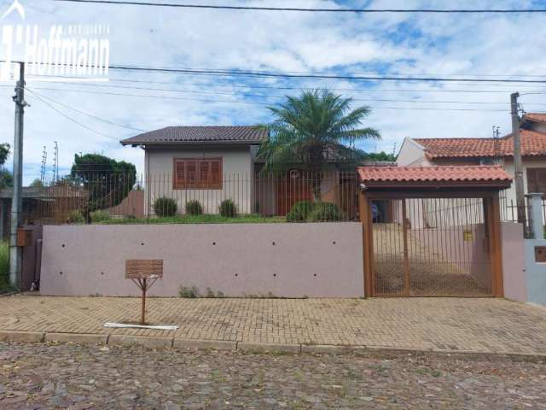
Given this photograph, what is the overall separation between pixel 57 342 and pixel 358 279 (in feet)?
20.0

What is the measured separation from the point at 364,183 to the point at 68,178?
7.46m

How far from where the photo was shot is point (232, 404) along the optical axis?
3916 millimetres

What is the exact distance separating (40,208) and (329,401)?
928 centimetres

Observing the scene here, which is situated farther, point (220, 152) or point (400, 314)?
point (220, 152)

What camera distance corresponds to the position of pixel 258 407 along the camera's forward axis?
387 centimetres

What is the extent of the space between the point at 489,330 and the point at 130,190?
849cm

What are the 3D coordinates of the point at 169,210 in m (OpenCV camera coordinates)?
(-3.02, 0.16, 11.16)

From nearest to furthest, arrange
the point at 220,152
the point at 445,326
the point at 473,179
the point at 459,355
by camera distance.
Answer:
1. the point at 459,355
2. the point at 445,326
3. the point at 473,179
4. the point at 220,152

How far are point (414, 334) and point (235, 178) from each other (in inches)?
396

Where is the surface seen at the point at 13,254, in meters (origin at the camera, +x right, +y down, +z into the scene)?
(-6.28, 1.21, 9.26)

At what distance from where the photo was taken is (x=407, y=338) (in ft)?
20.3

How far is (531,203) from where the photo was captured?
857 centimetres

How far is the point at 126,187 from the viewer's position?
31.7 feet

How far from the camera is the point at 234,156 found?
1636 cm

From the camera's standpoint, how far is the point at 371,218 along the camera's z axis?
8945 mm

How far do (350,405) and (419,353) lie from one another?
2221 millimetres

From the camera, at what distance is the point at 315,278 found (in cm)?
888

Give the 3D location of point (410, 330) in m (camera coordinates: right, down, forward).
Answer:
(2.36, 2.15, 6.55)

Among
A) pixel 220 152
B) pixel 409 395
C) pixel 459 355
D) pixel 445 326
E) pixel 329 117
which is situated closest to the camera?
pixel 409 395

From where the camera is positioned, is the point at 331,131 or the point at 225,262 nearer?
the point at 225,262

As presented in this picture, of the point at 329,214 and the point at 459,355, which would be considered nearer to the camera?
the point at 459,355

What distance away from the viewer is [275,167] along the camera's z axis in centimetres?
1451
